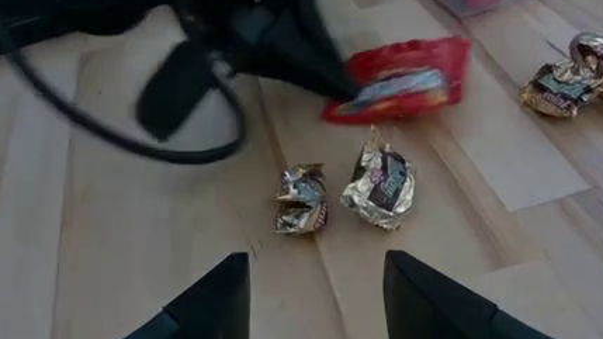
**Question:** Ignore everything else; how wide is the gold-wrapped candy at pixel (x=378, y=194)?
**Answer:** Something like 31 millimeters.

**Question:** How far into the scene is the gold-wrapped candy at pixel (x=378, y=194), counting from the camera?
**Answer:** Estimated at 218 millimeters.

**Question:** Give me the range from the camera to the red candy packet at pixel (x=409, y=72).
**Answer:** Close to 263 millimeters.

